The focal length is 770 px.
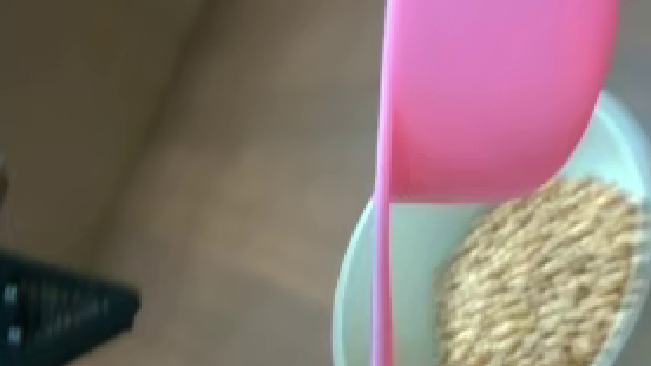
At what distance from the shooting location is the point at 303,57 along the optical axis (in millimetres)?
762

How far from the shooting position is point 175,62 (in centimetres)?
106.5

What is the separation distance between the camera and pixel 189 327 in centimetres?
72.2

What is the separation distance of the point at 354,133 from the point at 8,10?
0.548 metres

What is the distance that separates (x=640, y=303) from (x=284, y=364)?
0.369 m

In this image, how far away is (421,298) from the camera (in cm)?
39.1

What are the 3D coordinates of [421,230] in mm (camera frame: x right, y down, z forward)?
(50, 25, 391)

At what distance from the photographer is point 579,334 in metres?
0.310

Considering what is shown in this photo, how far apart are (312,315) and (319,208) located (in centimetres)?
9.5

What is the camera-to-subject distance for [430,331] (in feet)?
1.268

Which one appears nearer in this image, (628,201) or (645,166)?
(645,166)

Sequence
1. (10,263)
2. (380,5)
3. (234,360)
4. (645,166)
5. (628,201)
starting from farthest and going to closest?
(380,5), (234,360), (10,263), (628,201), (645,166)

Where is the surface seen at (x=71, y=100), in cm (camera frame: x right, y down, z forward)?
(-31.6, -10.1, 100.6)

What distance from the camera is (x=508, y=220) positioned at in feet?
1.197

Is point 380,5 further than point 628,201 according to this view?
Yes

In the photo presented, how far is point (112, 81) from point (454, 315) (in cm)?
76.1

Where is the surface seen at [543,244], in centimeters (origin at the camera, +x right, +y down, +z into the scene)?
(10.0, 2.8, 34.1)

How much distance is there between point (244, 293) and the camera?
664mm

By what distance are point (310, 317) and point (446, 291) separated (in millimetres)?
206

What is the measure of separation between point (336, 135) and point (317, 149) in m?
0.025

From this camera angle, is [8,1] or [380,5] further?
[8,1]

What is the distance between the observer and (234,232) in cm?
72.7

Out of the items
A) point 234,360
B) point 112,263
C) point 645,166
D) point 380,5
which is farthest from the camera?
point 112,263
